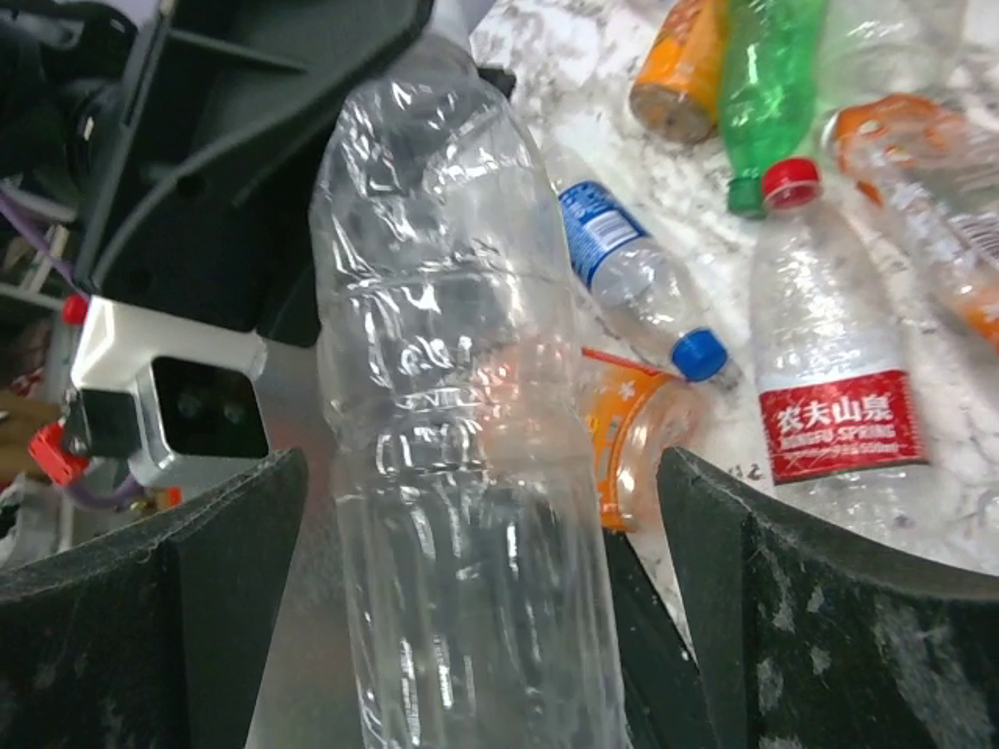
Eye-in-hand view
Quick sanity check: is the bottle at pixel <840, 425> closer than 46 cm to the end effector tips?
yes
